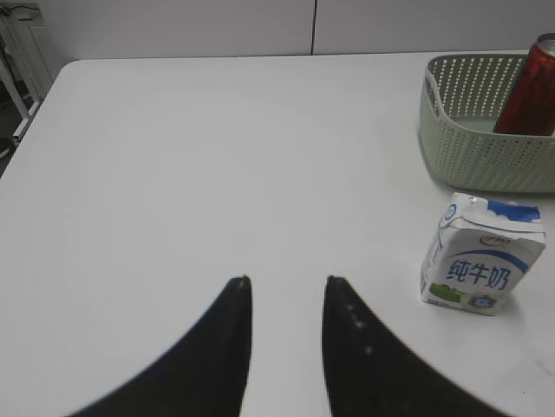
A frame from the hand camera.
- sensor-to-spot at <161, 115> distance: 21.6 inches.
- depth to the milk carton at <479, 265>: 12.6 inches.
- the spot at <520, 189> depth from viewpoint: 17.9 inches.
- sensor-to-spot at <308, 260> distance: 15.6 inches.
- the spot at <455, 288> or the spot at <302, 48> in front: The spot at <455, 288>.
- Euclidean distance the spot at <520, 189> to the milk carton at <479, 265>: 7.1 inches.
